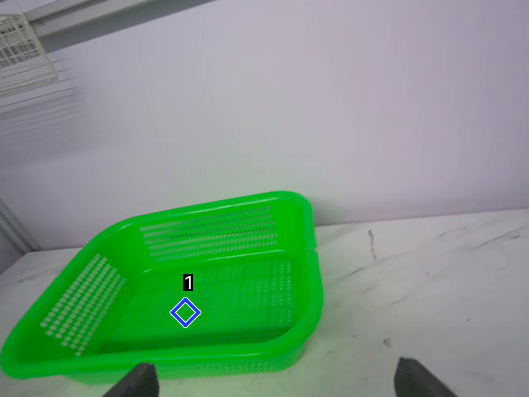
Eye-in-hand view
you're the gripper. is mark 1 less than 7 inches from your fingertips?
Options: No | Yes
No
